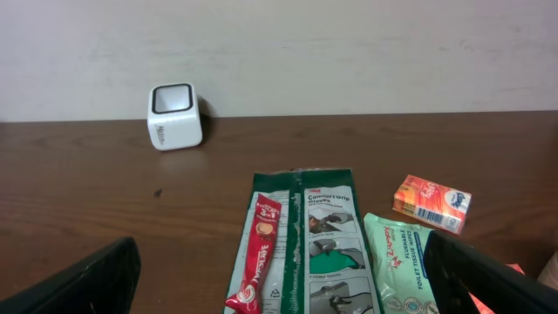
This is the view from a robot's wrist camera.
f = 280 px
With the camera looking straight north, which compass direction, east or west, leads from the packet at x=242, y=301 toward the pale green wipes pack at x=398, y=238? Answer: east
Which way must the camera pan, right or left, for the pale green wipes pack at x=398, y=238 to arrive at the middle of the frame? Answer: right
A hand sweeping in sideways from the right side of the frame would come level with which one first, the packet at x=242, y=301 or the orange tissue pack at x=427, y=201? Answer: the orange tissue pack
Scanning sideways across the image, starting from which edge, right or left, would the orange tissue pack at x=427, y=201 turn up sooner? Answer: right
